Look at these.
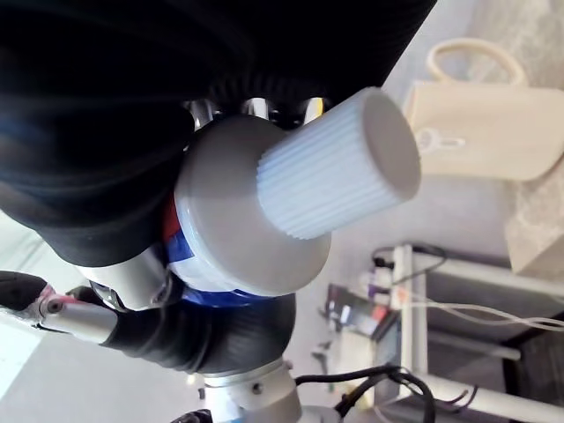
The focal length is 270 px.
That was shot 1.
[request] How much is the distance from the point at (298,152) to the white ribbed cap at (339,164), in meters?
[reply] 0.013
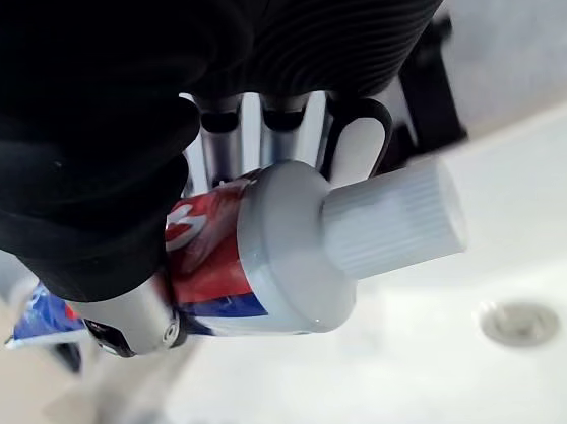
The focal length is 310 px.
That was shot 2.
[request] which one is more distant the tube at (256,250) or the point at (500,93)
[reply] point at (500,93)
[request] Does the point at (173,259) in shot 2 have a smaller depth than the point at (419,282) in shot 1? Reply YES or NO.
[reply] YES.
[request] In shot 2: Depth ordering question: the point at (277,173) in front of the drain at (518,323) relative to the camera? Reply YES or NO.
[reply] YES.
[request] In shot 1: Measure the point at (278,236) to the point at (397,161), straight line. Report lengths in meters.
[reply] 0.040
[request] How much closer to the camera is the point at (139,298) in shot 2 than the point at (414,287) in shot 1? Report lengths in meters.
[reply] 0.760
